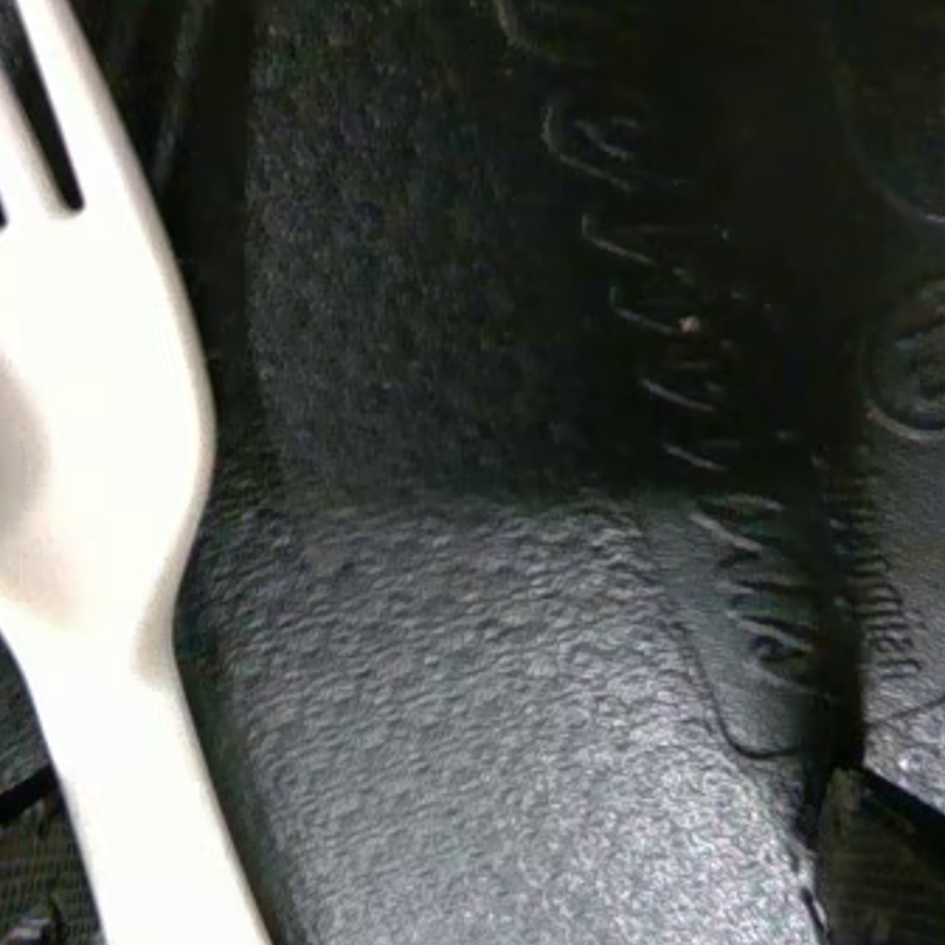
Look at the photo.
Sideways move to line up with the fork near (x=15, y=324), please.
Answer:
Left 1.4 inches
